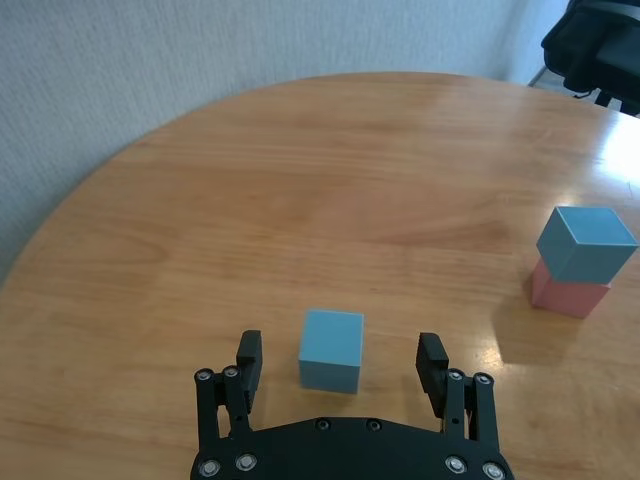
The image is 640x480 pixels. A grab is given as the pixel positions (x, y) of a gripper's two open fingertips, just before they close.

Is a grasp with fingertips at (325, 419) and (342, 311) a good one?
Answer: Yes

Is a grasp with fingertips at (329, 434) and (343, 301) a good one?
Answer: Yes

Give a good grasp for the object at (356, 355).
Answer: [[283, 356], [380, 362]]

